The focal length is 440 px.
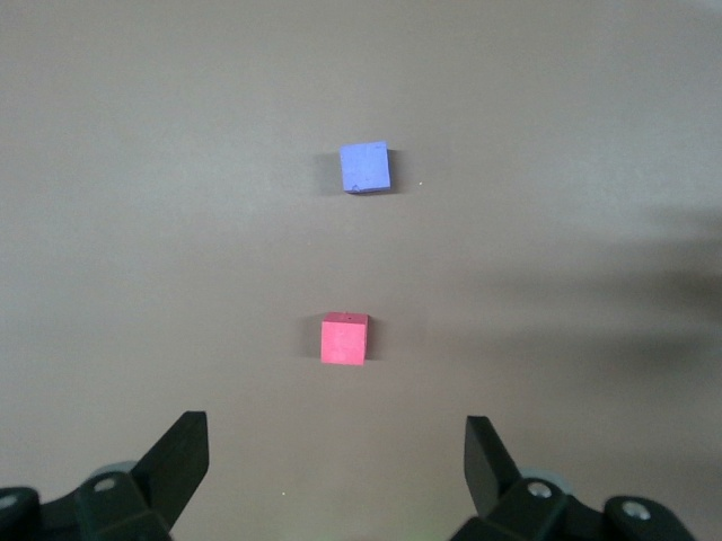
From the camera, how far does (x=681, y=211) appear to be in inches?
24.02

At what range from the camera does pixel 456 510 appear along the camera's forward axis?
687 millimetres

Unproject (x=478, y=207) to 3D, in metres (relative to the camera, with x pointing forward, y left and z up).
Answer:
(0.625, -0.163, 0.096)

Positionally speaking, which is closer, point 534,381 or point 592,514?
point 592,514

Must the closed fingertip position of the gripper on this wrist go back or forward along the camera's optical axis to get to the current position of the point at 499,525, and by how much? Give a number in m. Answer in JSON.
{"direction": "back", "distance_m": 0.076}

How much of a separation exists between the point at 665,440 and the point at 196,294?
2.434 feet

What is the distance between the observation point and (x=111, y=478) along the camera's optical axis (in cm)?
10.6

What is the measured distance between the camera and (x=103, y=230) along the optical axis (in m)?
0.658

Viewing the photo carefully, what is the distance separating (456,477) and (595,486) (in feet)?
0.699

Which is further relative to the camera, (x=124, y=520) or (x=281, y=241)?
(x=281, y=241)

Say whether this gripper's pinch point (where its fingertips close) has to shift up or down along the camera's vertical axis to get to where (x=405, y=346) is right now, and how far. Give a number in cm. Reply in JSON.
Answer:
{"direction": "down", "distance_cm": 4.5}

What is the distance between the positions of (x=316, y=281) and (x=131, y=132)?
0.348m

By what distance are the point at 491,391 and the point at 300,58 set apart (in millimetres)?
560

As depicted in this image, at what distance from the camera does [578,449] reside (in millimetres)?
663

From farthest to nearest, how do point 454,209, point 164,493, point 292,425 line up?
point 292,425 → point 454,209 → point 164,493

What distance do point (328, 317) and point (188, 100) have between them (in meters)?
0.372

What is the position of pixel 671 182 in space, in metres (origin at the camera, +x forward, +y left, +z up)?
(0.606, -0.430, 0.131)

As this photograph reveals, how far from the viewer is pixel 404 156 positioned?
0.621 m

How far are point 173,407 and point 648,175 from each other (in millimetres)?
787

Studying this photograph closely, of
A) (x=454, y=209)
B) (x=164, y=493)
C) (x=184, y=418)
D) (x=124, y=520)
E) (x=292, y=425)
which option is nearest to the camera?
(x=124, y=520)

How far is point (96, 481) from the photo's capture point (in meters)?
0.105

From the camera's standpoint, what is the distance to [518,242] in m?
0.628

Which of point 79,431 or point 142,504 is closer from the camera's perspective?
point 142,504

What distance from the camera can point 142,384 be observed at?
687 mm

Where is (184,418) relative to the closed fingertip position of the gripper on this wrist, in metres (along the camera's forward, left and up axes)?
(-0.020, 0.049, 0.015)

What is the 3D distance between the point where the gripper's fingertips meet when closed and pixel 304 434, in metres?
0.559

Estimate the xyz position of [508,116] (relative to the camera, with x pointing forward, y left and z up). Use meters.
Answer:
(0.606, -0.200, 0.221)
